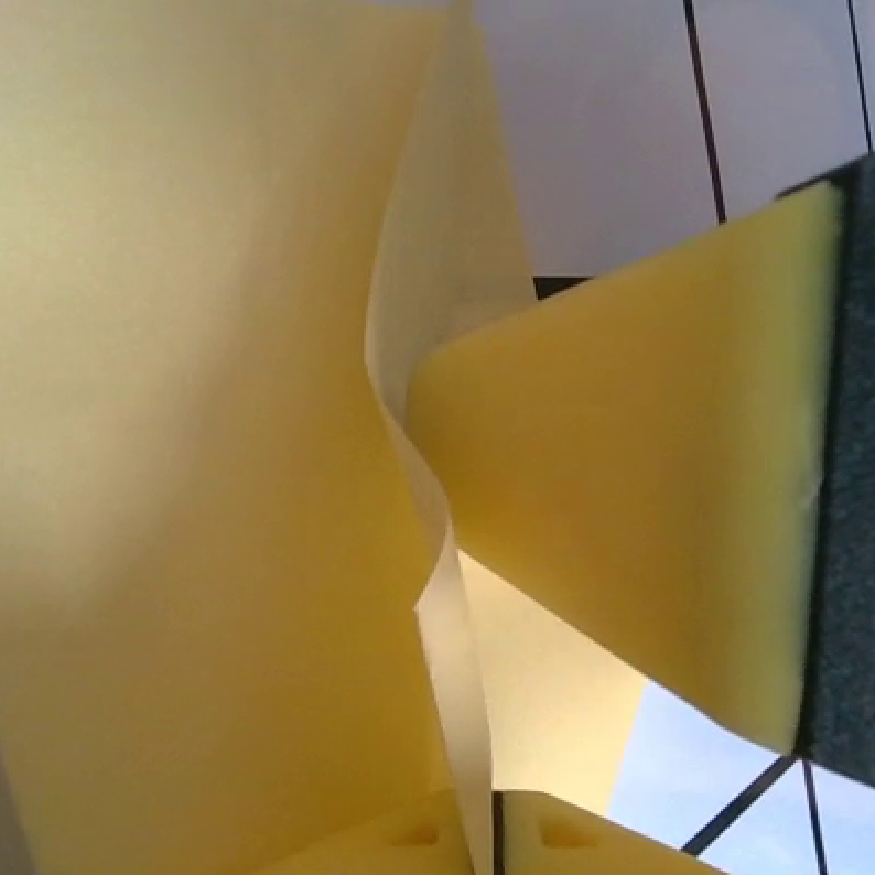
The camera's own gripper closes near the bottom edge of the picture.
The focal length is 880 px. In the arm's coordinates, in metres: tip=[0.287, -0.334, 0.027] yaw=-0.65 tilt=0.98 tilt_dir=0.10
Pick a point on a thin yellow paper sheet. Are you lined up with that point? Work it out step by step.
Thin yellow paper sheet: pixel (137, 208)
Where the gripper would land if lowered vertically: (379, 811)
Gap right in the image ≈ -0.035 m
Gap up in the image ≈ 0.064 m
Image right, in the arm's axes = (cos(yaw), sin(yaw)) = (cos(-0.65), sin(-0.65)) = (0.796, -0.605)
Image up, in the arm's axes = (-sin(yaw), cos(yaw)) = (0.605, 0.796)
Move = gap right × image right + gap up × image up = -0.035 × (0.796, -0.605) + 0.064 × (0.605, 0.796) = (0.011, 0.072) m
Goal = tip + move = (0.287, -0.334) + (0.011, 0.072) = (0.298, -0.262) m
Distance to move = √(0.011² + 0.072²) = 0.073 m
Lined up (within 0.02 m)? 0.073 ≥ 0.02, so no
